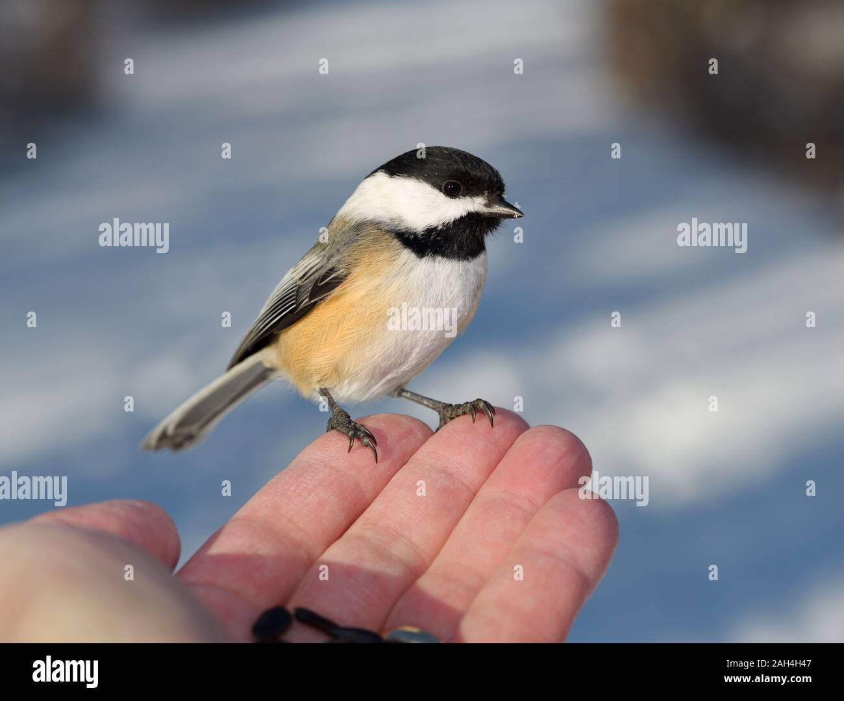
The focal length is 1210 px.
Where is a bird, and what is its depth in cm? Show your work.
Position in the image: (366, 298)
Endpoints: (154, 450), (498, 173)
Size in pixels = √((498 − 154)² + (450 − 173)²) = 442 px
Actual size ≈ 10.2 cm
Distance = focal length × actual size ÷ size in pixels = 1210 × 10.2 ÷ 442 = 27.9 cm
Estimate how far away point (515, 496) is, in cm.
24.8
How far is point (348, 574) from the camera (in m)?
0.232
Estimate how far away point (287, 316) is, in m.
0.294
